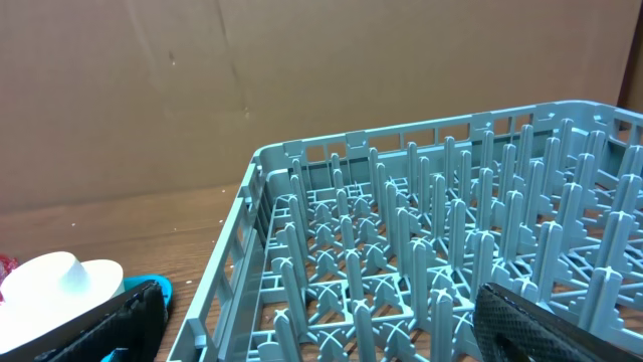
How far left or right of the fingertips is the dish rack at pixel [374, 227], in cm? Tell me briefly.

Roughly 6.7 centimeters right.

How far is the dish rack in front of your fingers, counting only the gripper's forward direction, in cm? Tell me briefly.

27.1 centimeters forward.

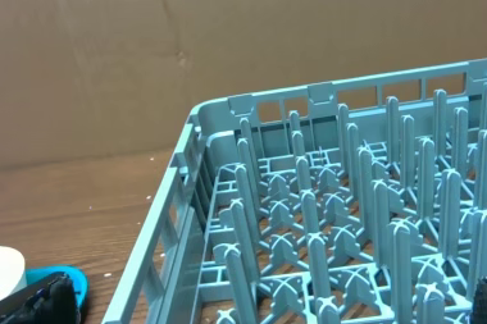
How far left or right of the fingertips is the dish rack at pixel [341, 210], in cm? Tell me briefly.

Roughly 6.4 centimeters right.

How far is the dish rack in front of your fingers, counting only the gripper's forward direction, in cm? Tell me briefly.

27.0 centimeters forward.

